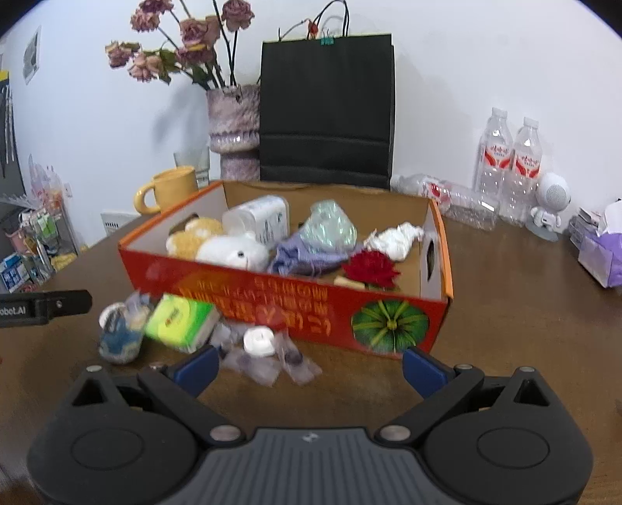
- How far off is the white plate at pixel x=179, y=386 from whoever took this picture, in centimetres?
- Not in frame.
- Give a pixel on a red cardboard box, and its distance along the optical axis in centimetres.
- x=272, y=299, 22.9 cm
